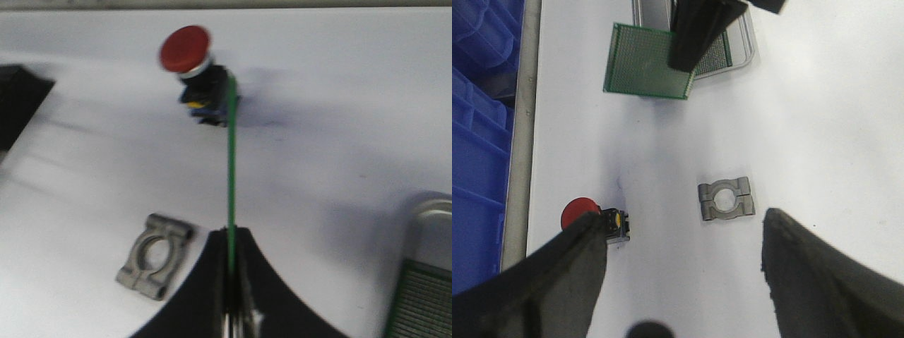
farther of the held board at 646,61 and point 539,12 ... point 539,12
farther of point 875,305 and the tray at 747,43 ... tray at 747,43
farther of point 593,186 and point 819,246 ... point 593,186
measured distance the held board at 646,61 to point 513,200 (centimeters) ... 24
point 513,200 depth estimate (centimeters) ... 41
point 889,27 depth estimate (centimeters) ... 37
camera depth of point 699,170 (centimeters) ... 38
Euclidean point 819,246–the tray at 747,43 (centimeters) ... 36
